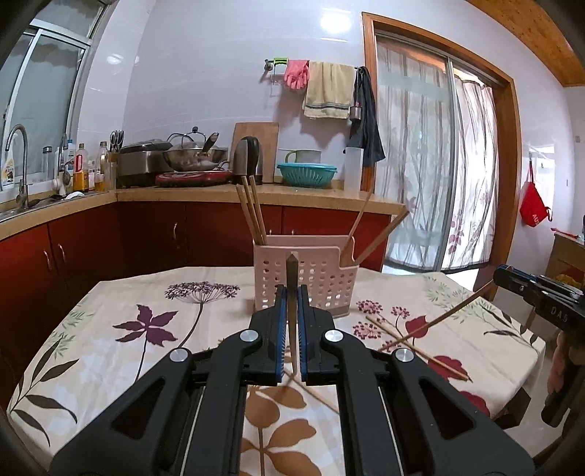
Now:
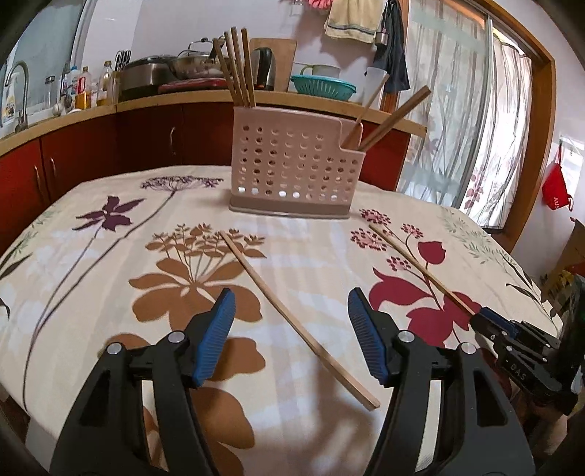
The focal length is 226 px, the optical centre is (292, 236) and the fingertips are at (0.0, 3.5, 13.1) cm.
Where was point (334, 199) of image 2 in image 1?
[337, 304]
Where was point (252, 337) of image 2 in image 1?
[304, 417]
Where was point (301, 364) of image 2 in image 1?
[337, 427]
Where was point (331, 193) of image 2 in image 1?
[335, 300]
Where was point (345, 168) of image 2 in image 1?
[344, 281]
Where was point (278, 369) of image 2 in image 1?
[324, 432]
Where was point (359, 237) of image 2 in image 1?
[360, 330]
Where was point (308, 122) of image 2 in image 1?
[313, 252]
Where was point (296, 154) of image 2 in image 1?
[306, 278]
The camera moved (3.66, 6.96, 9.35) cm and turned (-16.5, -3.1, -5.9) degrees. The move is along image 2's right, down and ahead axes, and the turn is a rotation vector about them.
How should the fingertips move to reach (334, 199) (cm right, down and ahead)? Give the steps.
Same point in image 1: (337, 304)
Lens distortion: too large to triangulate
Depth ~ 32.1 cm
Right of the camera ~ 6.2 cm
Down from the camera ~ -5.3 cm
Offset = (right, down, depth) - fingertips = (6.2, -5.3, 32.1) - (0.0, 3.5, 13.1) = (6.2, -8.8, 19.0) cm
Would the fingertips close on that exact spot? no
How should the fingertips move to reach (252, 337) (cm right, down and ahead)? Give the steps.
Same point in image 1: (304, 417)
Lens distortion: large, but it mostly cancels out here
Corrected for the turn = (304, 417) rotated by (16.5, 3.1, 5.9) degrees = (301, 329)
Disparity in x = 301 - 252 = 49 px
Pixels from centre = 301 - 292 = 9 px
Depth = (focal length * move right - pixels from centre * move ahead) / disparity = (226 * 3.66 - 9 * 9.35) / 49 = (827.16 - 84.15) / 49 = 743.01 / 49 = 15.2 cm
Right of the camera ~ -2.9 cm
Down from the camera ~ 7.4 cm
Offset = (right, down, depth) - fingertips = (-2.9, 7.4, 15.2) - (0.0, 3.5, 13.1) = (-2.9, 3.9, 2.1) cm
Would the fingertips close on that exact spot? no
